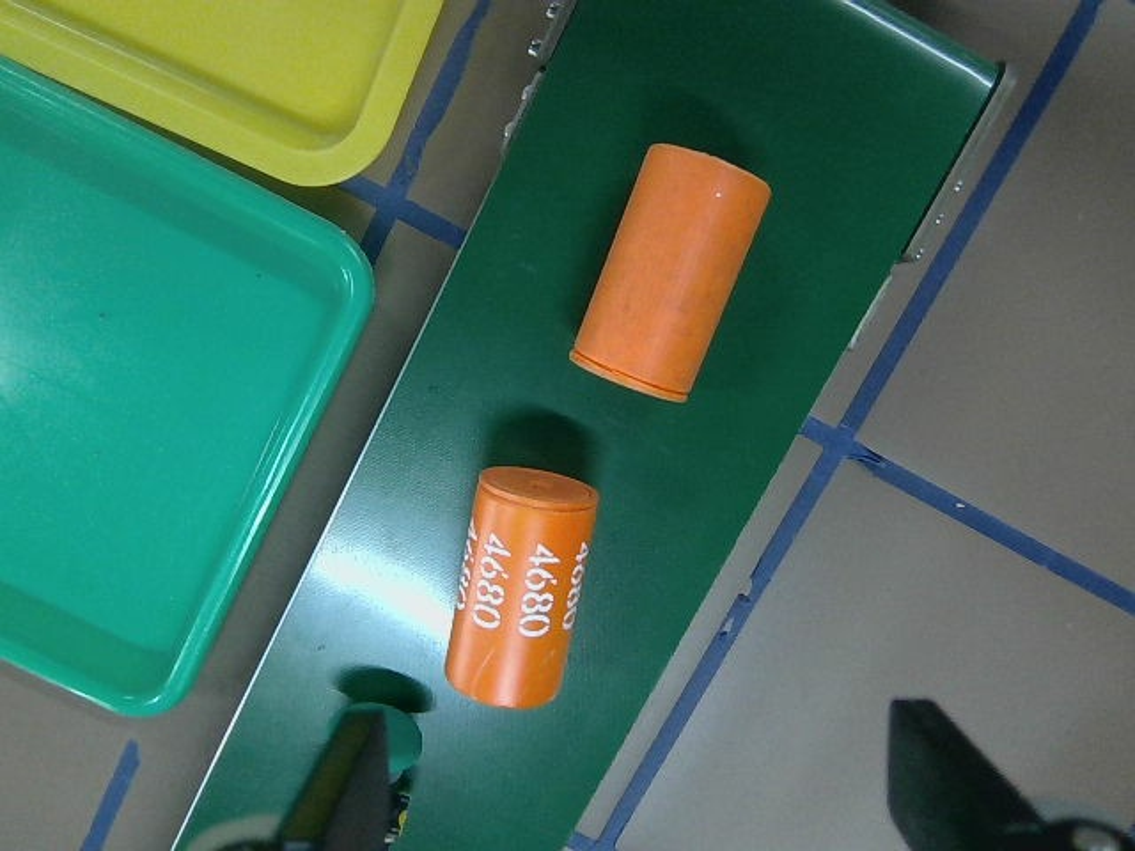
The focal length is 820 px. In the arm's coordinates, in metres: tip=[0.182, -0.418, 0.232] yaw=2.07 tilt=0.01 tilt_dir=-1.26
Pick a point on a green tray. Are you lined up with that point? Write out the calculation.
Green tray: pixel (183, 311)
Going straight down, the gripper lands at: (606, 525)
Offset right in the image ≈ -0.191 m
Offset up in the image ≈ 0.089 m
Image right, in the arm's axes = (cos(yaw), sin(yaw)) = (cos(2.07), sin(2.07)) = (-0.479, 0.878)
Image up, in the arm's axes = (-sin(yaw), cos(yaw)) = (-0.878, -0.479)
Move = offset right × image right + offset up × image up = -0.191 × (-0.479, 0.878) + 0.089 × (-0.878, -0.479) = (0.013, -0.210) m
Goal = tip + move = (0.182, -0.418) + (0.013, -0.210) = (0.195, -0.628) m
Distance to move = √(0.013² + (-0.210)²) = 0.210 m
Lined up (within 0.02 m)? 0.210 ≥ 0.02, so no
